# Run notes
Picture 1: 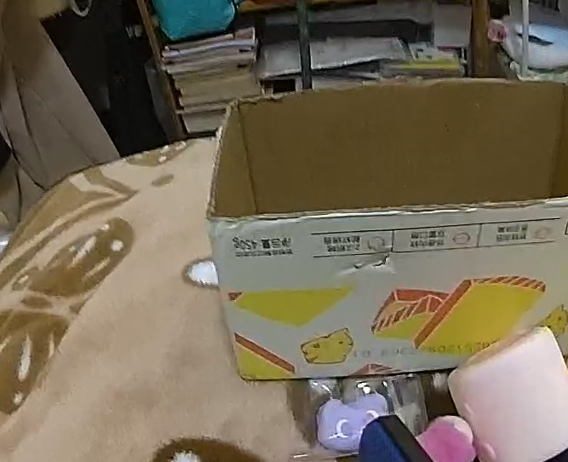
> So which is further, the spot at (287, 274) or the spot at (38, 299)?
spot at (38, 299)
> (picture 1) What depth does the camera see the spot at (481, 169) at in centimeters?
36.6
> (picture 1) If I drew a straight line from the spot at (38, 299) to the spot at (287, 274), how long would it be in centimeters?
24.5
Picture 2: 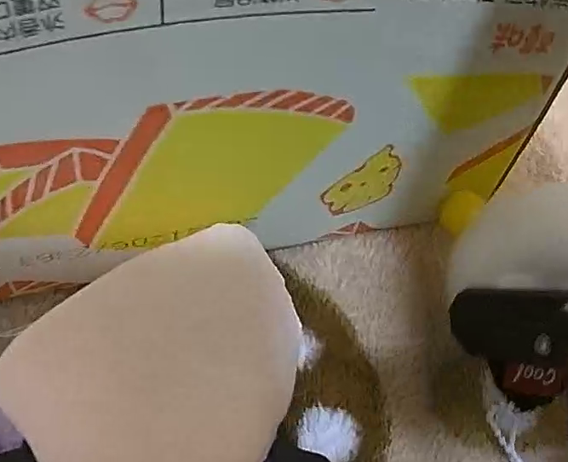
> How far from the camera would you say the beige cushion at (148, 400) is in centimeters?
9.0
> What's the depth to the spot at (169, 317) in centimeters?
9.9
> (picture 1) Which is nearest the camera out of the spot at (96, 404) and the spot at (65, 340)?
spot at (96, 404)
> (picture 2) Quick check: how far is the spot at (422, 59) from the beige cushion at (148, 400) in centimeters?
9.3
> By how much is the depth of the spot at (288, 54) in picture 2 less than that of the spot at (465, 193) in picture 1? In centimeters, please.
28.0
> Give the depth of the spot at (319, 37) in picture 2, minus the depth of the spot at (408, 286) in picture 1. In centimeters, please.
-14.8
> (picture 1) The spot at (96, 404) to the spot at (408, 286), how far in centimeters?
19.3
